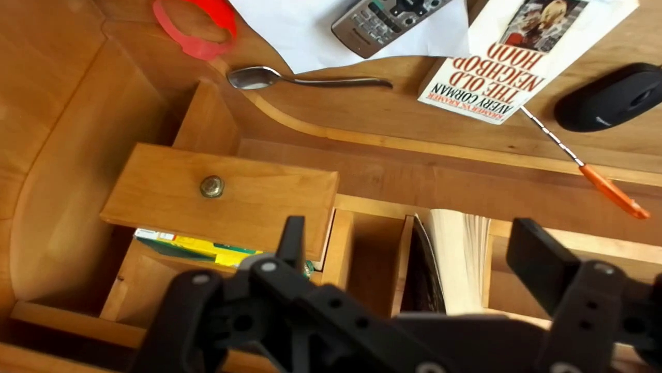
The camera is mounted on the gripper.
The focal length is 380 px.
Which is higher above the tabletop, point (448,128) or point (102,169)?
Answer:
It's point (102,169).
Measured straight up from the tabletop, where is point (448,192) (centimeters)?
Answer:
It's 4.8 centimeters up.
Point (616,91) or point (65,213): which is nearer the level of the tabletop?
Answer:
It's point (616,91).
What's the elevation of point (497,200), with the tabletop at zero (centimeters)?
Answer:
It's 4.9 centimeters up.
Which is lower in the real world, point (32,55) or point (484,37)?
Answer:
Point (484,37) is lower.
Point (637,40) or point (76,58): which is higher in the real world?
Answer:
Point (76,58) is higher.
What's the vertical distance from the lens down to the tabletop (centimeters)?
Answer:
It's 29.6 centimeters up.
